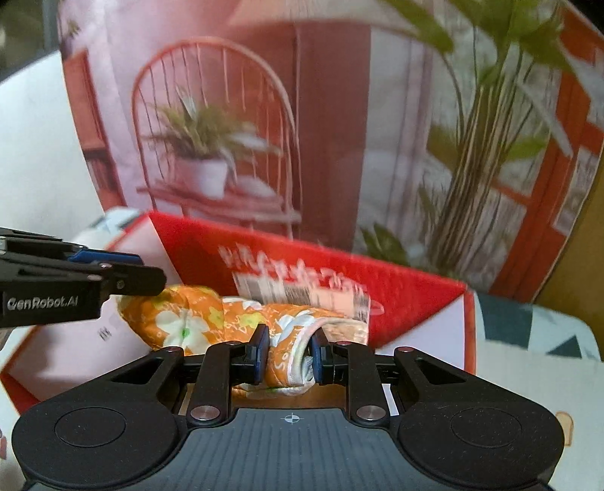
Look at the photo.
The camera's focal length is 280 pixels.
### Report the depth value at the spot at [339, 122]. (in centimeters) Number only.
39.5

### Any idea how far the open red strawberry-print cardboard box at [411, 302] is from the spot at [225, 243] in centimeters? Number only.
16.7

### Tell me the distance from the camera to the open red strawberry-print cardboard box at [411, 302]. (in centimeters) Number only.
20.7

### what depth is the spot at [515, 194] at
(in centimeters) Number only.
32.7

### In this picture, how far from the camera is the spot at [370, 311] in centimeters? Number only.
23.0

